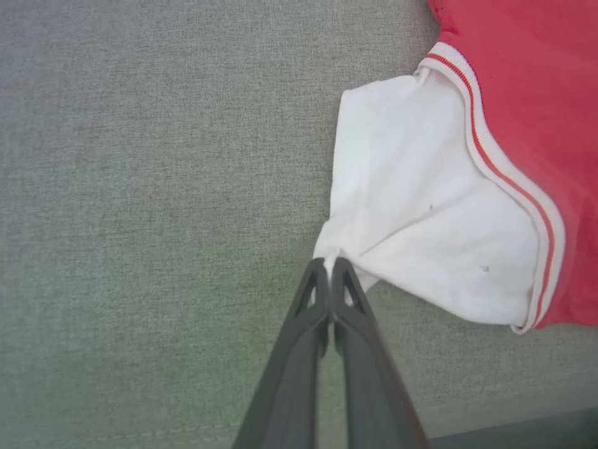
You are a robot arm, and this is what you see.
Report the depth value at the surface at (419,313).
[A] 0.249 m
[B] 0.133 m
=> B
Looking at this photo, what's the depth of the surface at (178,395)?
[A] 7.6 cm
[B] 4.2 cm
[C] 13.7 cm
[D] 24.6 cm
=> C
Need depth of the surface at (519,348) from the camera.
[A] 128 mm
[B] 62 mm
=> A
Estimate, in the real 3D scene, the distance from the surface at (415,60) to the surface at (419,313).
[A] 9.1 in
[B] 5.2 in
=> B
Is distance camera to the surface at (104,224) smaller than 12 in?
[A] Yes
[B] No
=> A
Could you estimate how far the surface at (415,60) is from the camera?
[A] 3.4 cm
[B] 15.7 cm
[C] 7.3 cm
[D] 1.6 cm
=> B
